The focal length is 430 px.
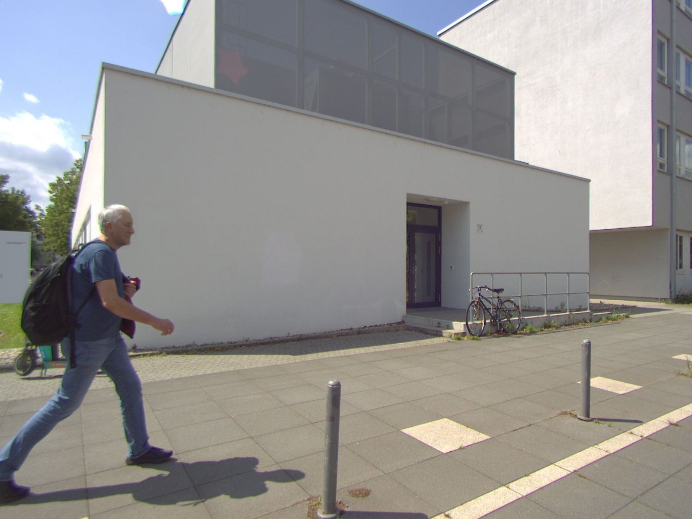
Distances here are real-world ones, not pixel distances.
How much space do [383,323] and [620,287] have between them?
1572 centimetres

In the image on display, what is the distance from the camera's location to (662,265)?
708 inches

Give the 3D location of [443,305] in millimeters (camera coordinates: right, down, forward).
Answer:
(2682, 1205, 11566)

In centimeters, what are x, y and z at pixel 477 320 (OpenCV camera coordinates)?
(274, 121, 873)

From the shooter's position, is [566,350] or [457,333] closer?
[566,350]

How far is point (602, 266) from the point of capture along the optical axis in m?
20.1

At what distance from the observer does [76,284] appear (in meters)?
2.70

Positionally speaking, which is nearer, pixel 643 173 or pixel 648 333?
pixel 648 333

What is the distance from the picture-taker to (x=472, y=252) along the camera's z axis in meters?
11.6

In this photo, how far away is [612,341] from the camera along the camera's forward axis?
7938mm

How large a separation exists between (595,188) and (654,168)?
7.41 feet

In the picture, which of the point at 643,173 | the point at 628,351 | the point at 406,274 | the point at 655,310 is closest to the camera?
the point at 628,351

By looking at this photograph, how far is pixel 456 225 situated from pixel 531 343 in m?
4.89

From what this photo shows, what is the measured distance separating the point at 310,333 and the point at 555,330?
5269 millimetres

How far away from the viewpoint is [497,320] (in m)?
8.84

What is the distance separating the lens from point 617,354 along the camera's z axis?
271 inches

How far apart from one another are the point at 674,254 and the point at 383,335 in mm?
18286

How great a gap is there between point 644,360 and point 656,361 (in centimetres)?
15

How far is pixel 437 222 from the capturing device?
12.3m

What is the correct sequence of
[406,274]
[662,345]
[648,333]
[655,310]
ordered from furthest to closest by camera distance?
[655,310] > [406,274] > [648,333] > [662,345]

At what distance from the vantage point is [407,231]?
11764 mm

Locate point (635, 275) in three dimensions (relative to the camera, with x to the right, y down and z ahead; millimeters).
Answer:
(13188, 707, 18905)

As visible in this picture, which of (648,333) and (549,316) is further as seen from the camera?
(549,316)
